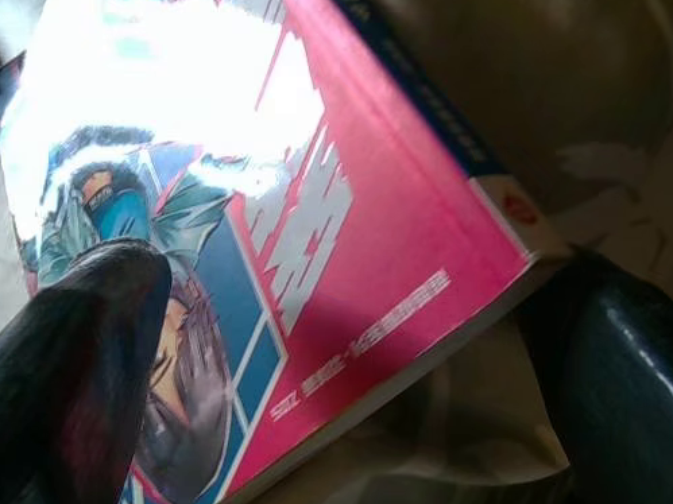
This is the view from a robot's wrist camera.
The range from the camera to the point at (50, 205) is 182 mm.
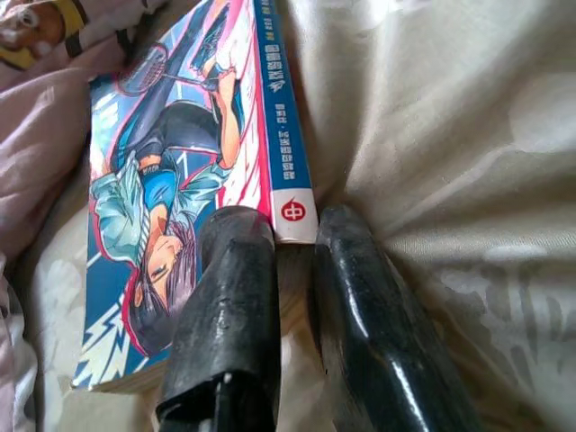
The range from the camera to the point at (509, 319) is 76 mm.
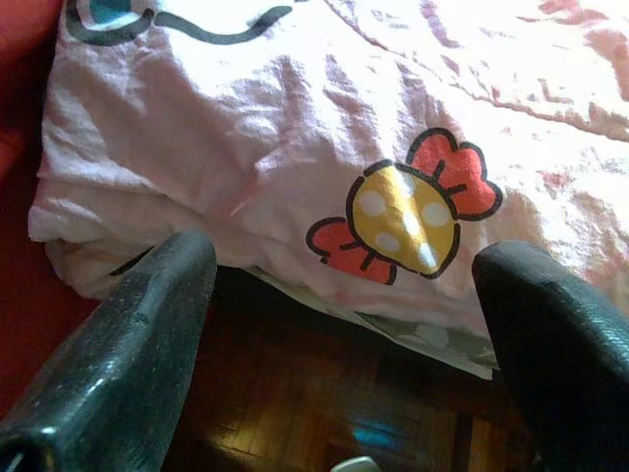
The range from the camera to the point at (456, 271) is 223 mm.
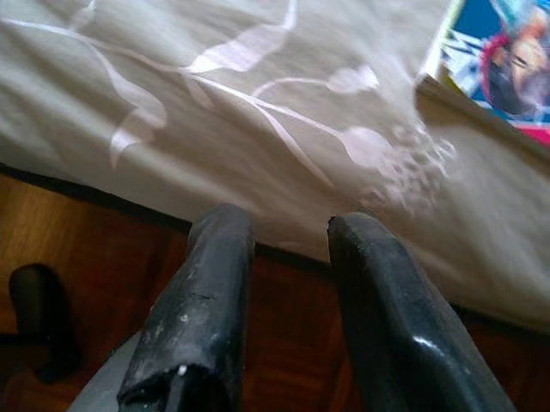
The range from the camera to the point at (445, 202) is 199 mm.
